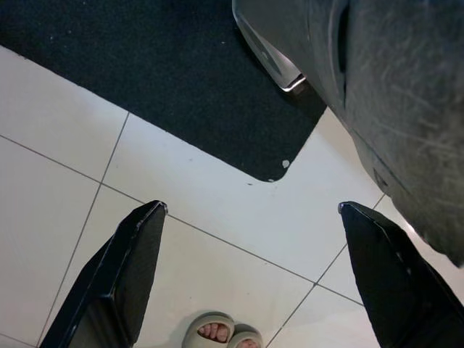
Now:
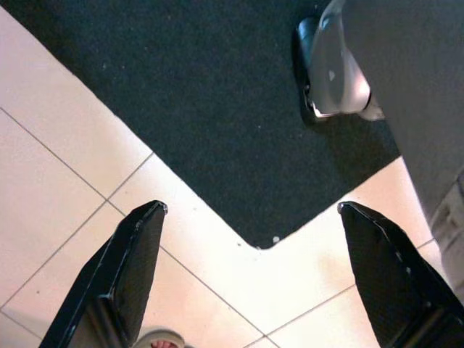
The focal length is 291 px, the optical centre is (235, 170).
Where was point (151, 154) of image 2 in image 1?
[128, 114]
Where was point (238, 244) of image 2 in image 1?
[249, 184]
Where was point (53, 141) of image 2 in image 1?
[29, 137]
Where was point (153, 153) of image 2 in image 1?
[129, 112]
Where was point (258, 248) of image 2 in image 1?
[271, 180]
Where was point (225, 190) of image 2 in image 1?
[214, 126]
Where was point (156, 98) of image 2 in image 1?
[112, 51]
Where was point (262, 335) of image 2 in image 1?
[313, 283]
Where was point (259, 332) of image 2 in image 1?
[308, 281]
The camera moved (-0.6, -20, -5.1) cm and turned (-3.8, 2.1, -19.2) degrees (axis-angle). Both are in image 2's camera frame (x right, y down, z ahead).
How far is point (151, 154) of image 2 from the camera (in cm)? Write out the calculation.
In image 1: (128, 114)
Lens distortion: small
Without the rotation = (128, 114) rotated by (3.8, -2.1, 19.2) degrees = (142, 58)
Shift in y = 58 - 154 = -96 px
Pixels from centre = 58 - 170 = -112 px
Depth = (focal length * move down - pixels from centre * move ahead) / shift = (291 * (-20) - (-112) * (-5.1)) / (-96) = (-5820 - 571.2) / (-96) = -6391.2 / (-96) = 66.6 cm
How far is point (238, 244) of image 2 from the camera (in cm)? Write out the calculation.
In image 1: (249, 184)
Lens distortion: small
Without the rotation = (249, 184) rotated by (3.8, -2.1, 19.2) degrees = (236, 167)
Shift in y = 167 - 244 = -77 px
Pixels from centre = 167 - 170 = -3 px
Depth = (focal length * move down - pixels from centre * move ahead) / shift = (291 * (-20) - (-3) * (-5.1)) / (-77) = (-5820 - 15.3) / (-77) = -5835.3 / (-77) = 75.8 cm
